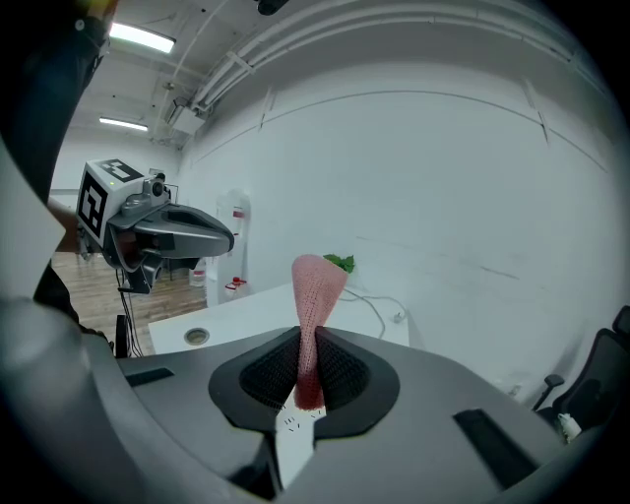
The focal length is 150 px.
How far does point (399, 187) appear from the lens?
0.75m

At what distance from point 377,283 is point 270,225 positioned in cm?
95.8

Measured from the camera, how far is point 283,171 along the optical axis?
1.16 meters

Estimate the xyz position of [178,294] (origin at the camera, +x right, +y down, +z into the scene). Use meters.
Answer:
(-1.703, 0.530, 1.449)

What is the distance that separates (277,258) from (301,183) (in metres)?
0.63

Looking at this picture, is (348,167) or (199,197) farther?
(199,197)

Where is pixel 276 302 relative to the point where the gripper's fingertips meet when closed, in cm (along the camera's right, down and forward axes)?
(-14.6, 14.7, 46.2)

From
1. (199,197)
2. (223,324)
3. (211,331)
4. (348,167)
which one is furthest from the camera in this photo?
(199,197)

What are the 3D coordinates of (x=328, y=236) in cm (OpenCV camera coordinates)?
(9.4, -10.7, 99.1)

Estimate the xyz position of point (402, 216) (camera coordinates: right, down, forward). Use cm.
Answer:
(49.5, -20.7, 75.6)

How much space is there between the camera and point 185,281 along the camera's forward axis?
179.6cm

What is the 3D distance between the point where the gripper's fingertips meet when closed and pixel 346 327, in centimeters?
44.9

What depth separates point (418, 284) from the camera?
0.72 m

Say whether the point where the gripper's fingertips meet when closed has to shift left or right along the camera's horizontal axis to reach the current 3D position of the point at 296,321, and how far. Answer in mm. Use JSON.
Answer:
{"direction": "left", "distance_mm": 52}

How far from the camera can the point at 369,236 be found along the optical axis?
33.78 inches

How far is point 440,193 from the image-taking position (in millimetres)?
636

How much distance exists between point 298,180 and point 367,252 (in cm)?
74.9

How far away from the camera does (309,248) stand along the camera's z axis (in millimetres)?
1065

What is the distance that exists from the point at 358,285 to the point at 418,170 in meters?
0.78

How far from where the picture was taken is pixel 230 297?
124.4 centimetres

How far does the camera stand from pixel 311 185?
1.04 m

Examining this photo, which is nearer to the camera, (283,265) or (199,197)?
(283,265)

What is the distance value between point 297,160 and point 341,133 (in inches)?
15.56

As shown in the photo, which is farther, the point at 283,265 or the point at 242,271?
the point at 242,271

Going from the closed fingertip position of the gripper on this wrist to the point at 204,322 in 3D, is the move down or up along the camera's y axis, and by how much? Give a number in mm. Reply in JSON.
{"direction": "down", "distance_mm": 146}

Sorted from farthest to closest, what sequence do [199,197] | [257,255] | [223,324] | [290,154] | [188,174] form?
[188,174], [199,197], [257,255], [290,154], [223,324]

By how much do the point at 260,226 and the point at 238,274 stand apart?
53.1cm
